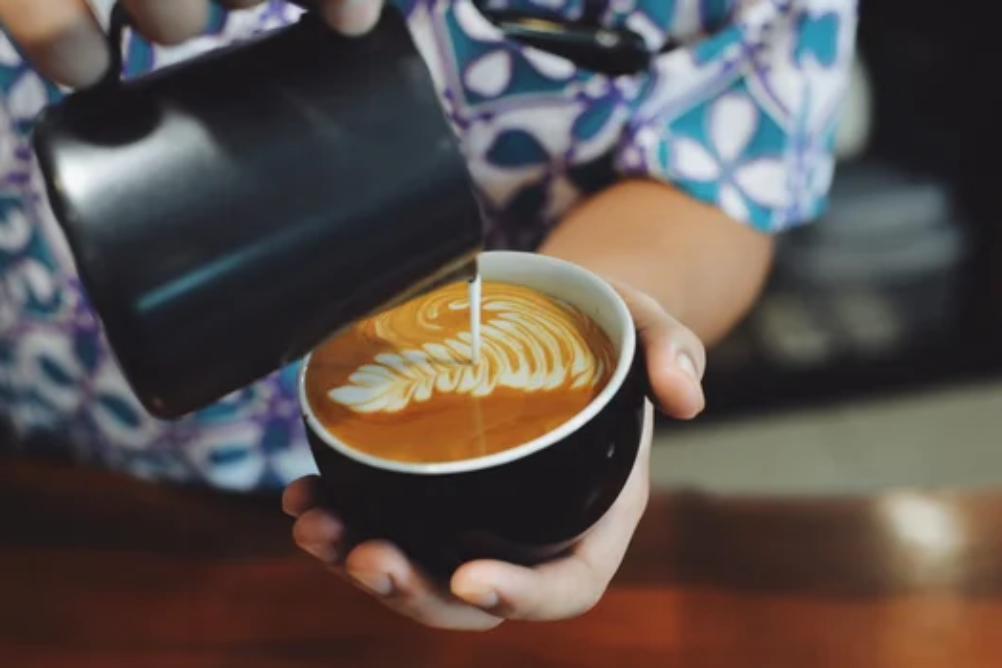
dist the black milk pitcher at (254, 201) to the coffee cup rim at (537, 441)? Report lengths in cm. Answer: That's roughly 11.2 centimeters.
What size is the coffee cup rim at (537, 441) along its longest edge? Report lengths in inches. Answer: I'd put the coffee cup rim at (537, 441) at 3.9 inches.
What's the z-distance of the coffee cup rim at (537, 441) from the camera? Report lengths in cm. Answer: Maybe 55.6 centimeters.
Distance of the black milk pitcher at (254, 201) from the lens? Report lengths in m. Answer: Close to 0.513 meters.
